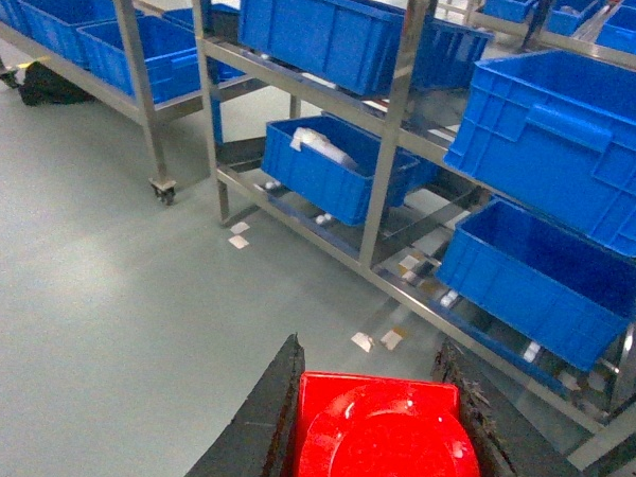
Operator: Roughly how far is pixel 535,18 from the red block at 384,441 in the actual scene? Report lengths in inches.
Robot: Somewhere around 57.8 inches.
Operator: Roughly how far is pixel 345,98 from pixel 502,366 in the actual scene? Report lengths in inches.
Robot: Somewhere around 28.0 inches.
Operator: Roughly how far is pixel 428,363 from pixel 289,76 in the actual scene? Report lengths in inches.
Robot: Somewhere around 34.3 inches.
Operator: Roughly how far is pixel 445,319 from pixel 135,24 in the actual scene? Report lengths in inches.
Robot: Somewhere around 47.9 inches.
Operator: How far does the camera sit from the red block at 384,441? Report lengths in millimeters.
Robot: That's 67 millimeters.
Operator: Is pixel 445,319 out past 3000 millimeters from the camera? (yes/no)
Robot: No.
